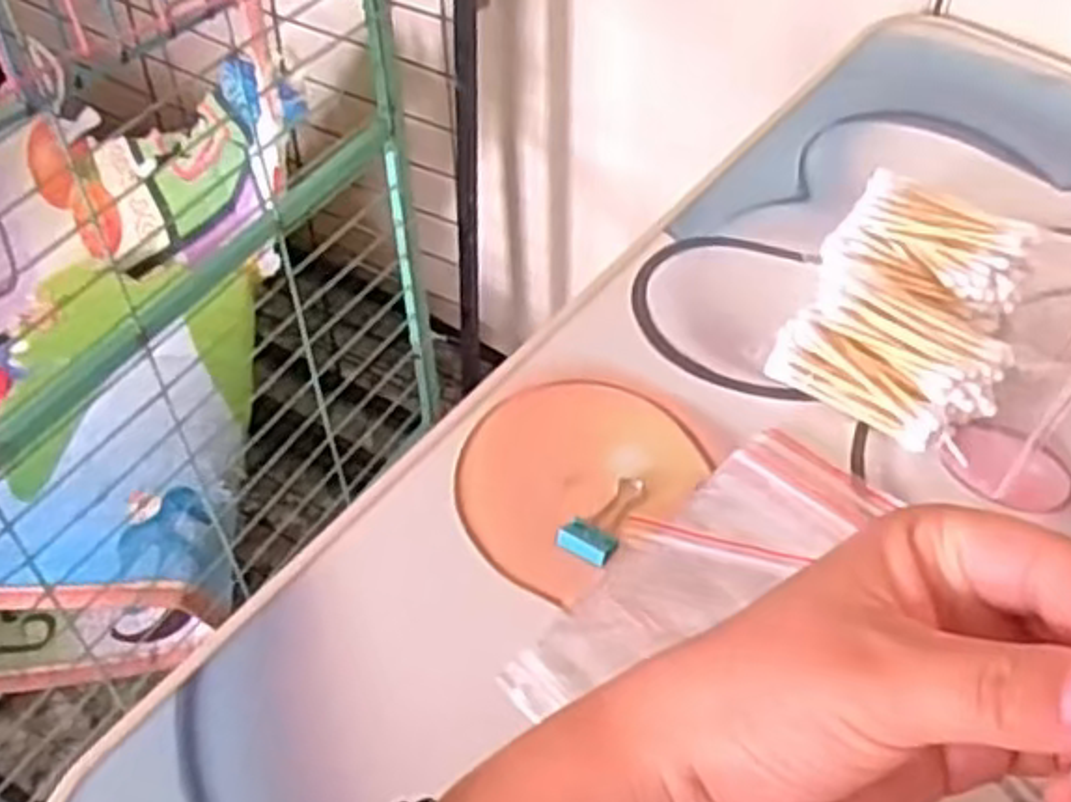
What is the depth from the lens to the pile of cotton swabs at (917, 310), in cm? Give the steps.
Opposite edges: (972, 205), (863, 424)
Real size parallel to the image plane: about 9.9 cm
Size in the image = sqrt((972 - 863)^2 + (424 - 205)^2) = 245 px
Focal length: about 1140 px
Depth = focal length * real size / size in the image = 1140 * 9.9 / 245 = 46.1 cm
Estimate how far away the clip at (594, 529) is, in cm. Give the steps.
Opposite edges: (631, 476), (585, 563)
Real size parallel to the image plane: about 3.5 cm
Size in the image = sqrt((631 - 585)^2 + (563 - 476)^2) = 98 px
Depth = focal length * real size / size in the image = 1140 * 3.5 / 98 = 40.7 cm
